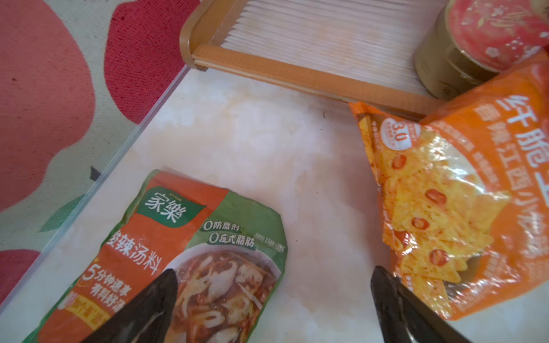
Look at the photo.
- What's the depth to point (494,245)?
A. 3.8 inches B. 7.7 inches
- A
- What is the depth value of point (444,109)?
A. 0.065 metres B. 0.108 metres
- B
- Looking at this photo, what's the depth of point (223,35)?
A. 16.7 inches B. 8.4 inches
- B
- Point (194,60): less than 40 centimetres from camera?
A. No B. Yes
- B
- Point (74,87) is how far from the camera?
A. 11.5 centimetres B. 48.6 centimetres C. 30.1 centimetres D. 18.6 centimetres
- D
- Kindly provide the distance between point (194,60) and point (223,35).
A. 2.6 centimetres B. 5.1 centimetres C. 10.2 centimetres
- B
